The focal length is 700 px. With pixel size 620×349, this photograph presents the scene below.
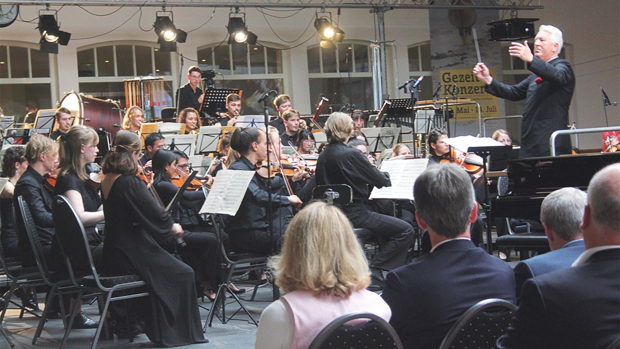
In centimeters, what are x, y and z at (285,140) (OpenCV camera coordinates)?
(-29, -42, 845)

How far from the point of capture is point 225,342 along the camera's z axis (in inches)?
172

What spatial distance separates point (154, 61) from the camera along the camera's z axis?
14.1m

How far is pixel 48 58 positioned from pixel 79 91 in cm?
84

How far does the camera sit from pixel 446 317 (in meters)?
2.03

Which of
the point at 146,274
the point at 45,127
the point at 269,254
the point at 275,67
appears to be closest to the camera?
the point at 146,274

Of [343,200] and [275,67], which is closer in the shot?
[343,200]

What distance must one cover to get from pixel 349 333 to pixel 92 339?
10.6 feet

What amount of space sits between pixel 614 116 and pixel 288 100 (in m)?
9.33

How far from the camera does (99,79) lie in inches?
536

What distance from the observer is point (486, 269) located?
213 cm

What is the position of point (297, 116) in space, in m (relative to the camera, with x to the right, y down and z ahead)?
(-0.15, -0.71, 8.55)

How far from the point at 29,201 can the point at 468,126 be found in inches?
439

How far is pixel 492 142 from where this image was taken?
5352 millimetres

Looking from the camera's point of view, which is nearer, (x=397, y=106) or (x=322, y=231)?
(x=322, y=231)

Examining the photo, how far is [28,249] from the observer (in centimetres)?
495

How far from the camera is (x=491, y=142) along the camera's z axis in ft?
17.6

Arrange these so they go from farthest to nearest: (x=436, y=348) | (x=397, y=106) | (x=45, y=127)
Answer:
1. (x=397, y=106)
2. (x=45, y=127)
3. (x=436, y=348)

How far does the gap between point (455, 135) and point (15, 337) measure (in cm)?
1073

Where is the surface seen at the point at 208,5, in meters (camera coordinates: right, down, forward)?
(-1.75, -2.91, 12.01)

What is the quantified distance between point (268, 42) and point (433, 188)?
12.8 meters

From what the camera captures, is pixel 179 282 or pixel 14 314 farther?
pixel 14 314

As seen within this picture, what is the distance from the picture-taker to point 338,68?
15297 millimetres
